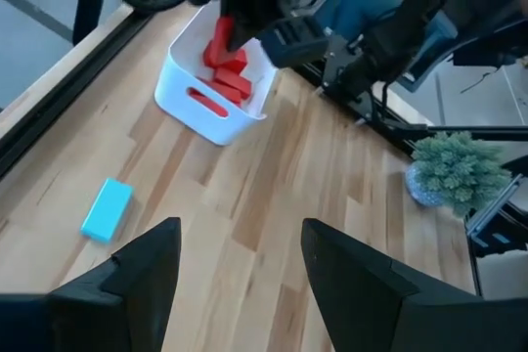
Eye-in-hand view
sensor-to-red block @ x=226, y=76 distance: 478mm.
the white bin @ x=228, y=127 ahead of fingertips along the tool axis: 299mm.
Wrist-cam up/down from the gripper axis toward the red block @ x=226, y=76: Up.
